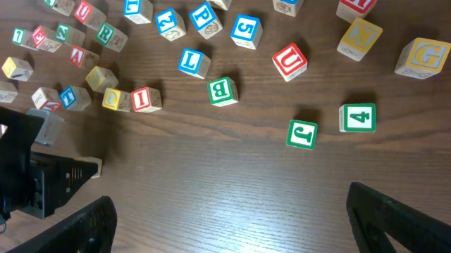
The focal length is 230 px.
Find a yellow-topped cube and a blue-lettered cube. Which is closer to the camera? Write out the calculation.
Yellow-topped cube: at (363, 32), depth ≈ 24.1 cm
Blue-lettered cube: at (194, 60), depth ≈ 30.3 cm
Comparison: 24.1 < 30.3
Answer: yellow-topped cube
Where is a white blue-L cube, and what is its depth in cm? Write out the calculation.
Pixel: (204, 17)
Edges: (195, 27), (215, 15)
Size in the image = sqrt((215 - 195)^2 + (27 - 15)^2) = 23 px
Real size ≈ 3.0 cm
Distance = focal length * real size / size in the image = 230 * 3.0 / 23 = 30.0 cm
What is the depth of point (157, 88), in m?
0.356
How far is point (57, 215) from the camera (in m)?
0.417
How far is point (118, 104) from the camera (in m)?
0.342
